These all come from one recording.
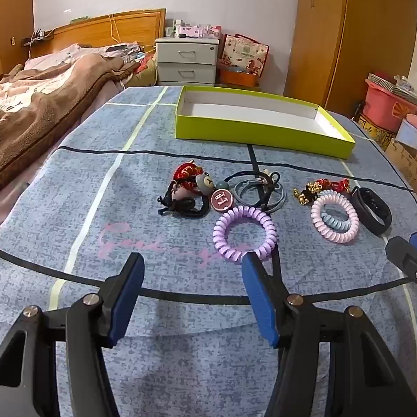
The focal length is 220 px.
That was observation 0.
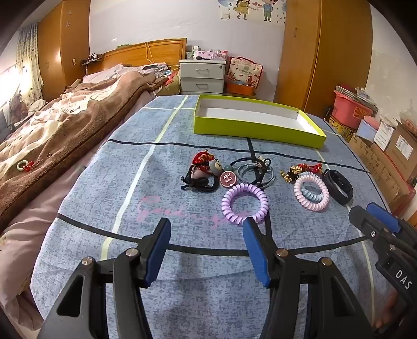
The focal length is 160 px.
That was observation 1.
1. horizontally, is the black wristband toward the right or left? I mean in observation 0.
Right.
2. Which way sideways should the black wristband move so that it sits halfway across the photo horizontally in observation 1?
Left.
